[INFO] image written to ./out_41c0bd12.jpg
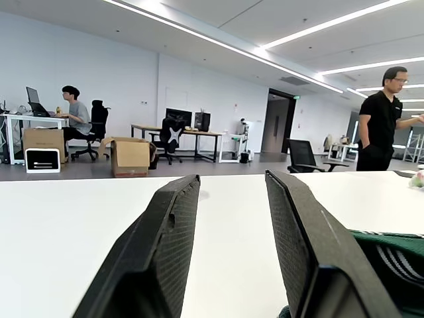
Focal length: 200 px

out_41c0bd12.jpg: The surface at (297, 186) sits 7.3 centimetres from the camera.
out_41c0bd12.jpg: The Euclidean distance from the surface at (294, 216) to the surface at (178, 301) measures 4.9 centimetres.
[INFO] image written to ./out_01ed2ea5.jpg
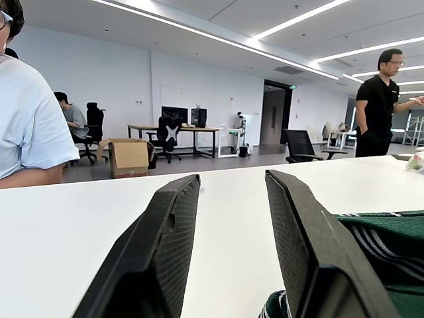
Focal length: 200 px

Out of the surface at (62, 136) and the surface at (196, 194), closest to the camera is the surface at (196, 194).
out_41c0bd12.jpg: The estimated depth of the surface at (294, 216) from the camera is 6.3 centimetres.
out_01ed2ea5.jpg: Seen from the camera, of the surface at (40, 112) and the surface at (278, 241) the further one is the surface at (40, 112).
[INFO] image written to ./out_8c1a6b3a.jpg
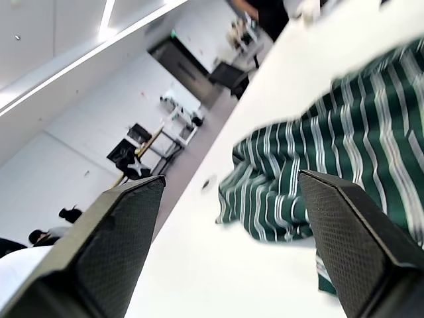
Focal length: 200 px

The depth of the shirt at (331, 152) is 26.7 centimetres.
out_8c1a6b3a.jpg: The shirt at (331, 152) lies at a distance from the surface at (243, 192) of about 15.2 centimetres.
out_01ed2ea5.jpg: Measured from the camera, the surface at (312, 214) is 6.2 centimetres away.
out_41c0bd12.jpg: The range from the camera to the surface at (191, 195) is 8.7 centimetres.
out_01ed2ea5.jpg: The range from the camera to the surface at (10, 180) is 60.4 centimetres.
